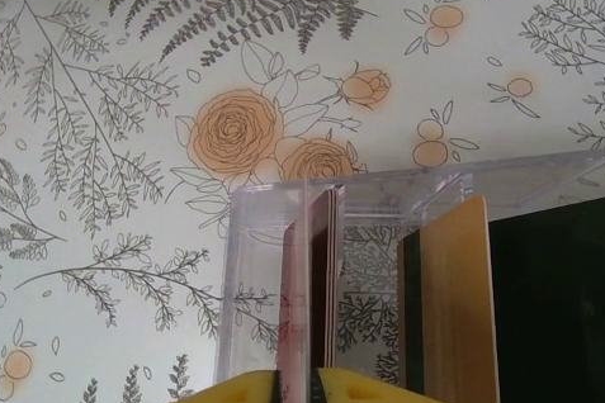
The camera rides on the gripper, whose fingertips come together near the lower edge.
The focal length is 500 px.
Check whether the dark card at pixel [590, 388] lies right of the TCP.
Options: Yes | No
Yes
